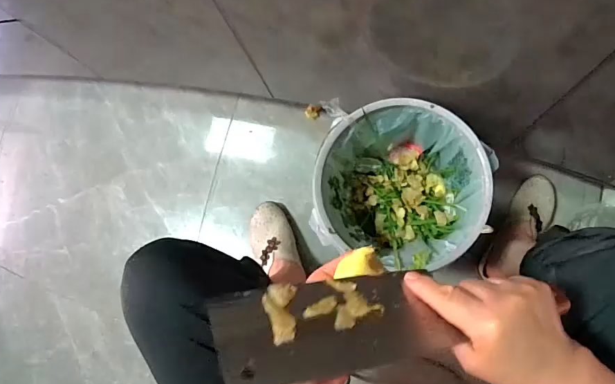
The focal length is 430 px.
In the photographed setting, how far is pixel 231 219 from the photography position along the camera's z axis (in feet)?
2.922

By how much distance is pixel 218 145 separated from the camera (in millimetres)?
940

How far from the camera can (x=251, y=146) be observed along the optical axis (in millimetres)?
922

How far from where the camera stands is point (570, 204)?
0.787 meters

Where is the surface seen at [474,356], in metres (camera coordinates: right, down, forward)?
(0.117, 0.117, 0.270)

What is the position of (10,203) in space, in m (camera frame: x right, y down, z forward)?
(-0.902, -0.002, 1.051)

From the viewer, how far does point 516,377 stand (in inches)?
10.00

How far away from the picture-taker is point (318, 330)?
0.906 ft

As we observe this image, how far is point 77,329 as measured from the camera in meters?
0.927

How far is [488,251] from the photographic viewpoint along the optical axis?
30.78 inches

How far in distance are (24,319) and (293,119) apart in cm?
91.7

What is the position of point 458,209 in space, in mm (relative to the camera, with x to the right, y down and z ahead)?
(248, 26, 671)

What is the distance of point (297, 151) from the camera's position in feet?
2.915
